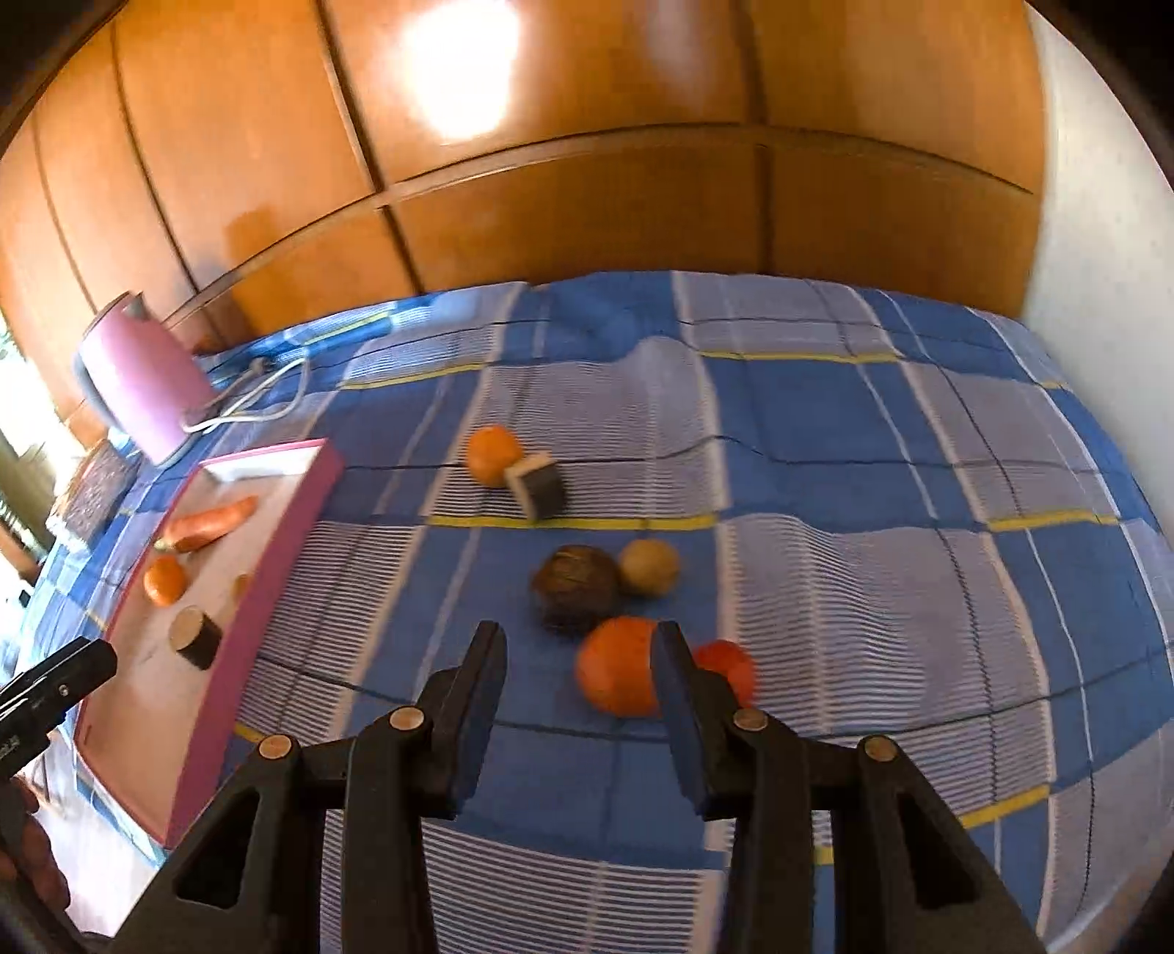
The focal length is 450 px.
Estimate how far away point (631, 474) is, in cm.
25.0
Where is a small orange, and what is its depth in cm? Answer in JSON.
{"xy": [491, 448], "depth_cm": 24.9}
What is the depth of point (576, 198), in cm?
36.4
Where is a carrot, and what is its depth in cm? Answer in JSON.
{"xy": [193, 531], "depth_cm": 26.4}
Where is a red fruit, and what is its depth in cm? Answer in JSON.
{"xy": [723, 657], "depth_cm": 15.2}
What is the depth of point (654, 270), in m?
0.412
